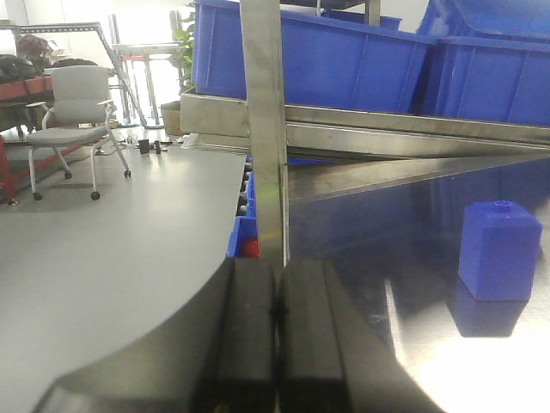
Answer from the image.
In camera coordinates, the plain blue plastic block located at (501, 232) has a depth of 33.1 cm.
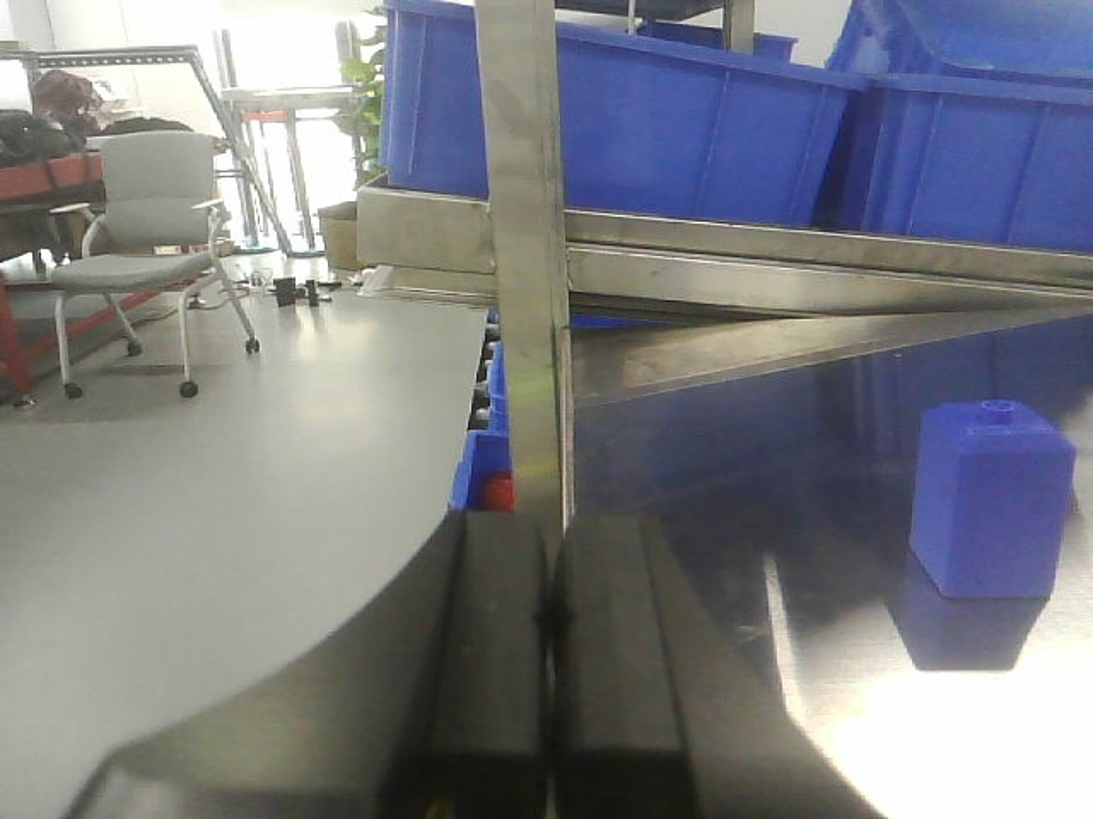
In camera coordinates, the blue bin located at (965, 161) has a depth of 79.2 cm.
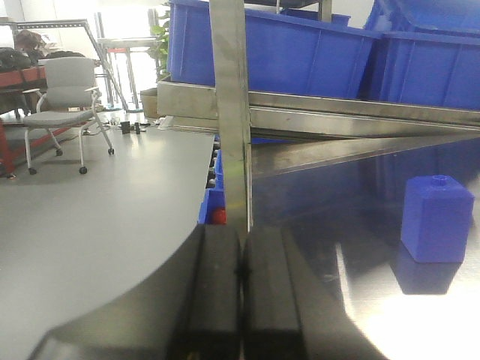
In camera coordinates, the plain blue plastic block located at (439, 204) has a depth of 33.0 cm.
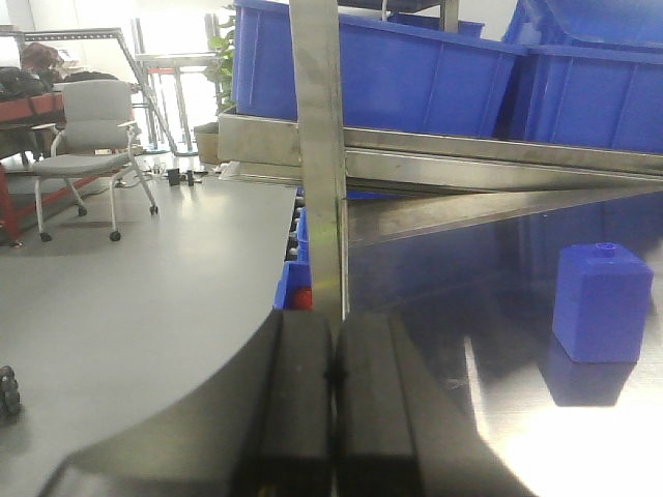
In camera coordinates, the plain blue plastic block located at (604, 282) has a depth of 33.1 cm.
